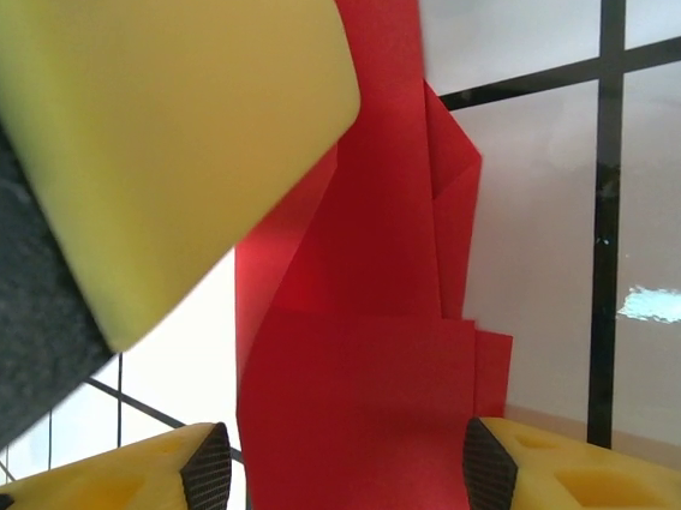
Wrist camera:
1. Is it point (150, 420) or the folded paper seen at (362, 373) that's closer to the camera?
The folded paper seen at (362, 373).
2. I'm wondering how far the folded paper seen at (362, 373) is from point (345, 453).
21 millimetres.
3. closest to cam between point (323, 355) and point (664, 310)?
Point (664, 310).
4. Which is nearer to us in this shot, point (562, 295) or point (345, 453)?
Point (562, 295).
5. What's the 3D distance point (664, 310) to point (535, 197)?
29 millimetres.
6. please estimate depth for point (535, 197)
92 millimetres.
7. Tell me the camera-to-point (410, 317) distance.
107 millimetres.
